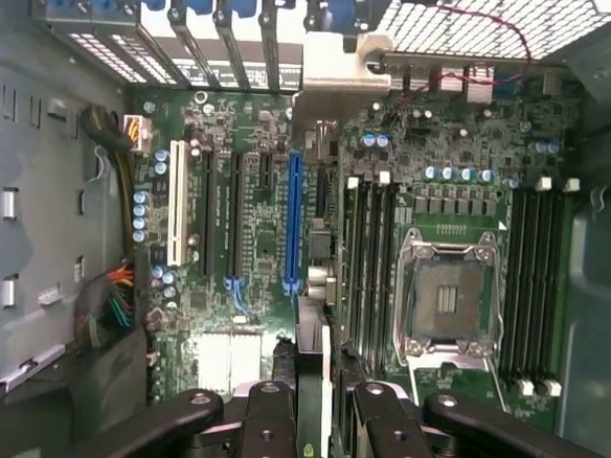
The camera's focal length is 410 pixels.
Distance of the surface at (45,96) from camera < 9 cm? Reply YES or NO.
NO

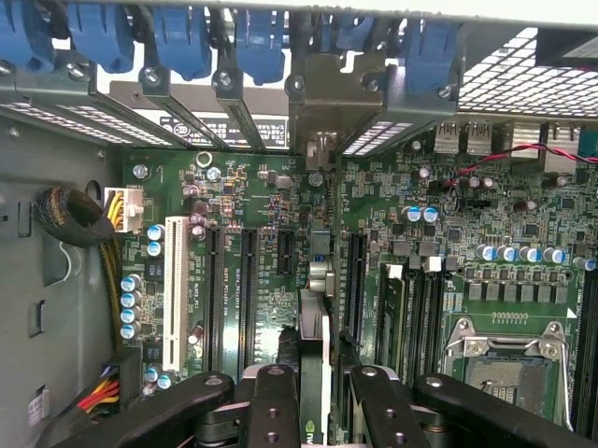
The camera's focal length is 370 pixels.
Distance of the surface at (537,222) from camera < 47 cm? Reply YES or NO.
YES

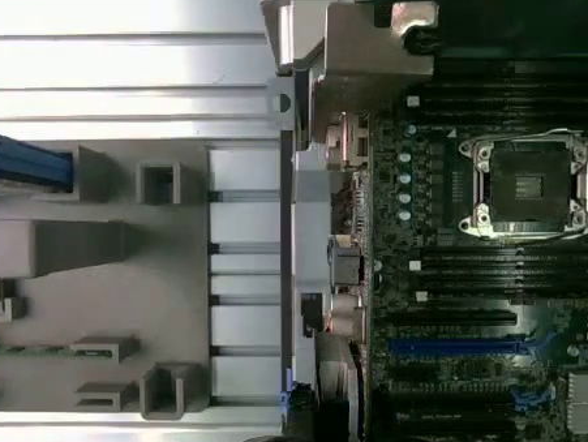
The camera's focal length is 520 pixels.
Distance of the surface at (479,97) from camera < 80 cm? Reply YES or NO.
YES

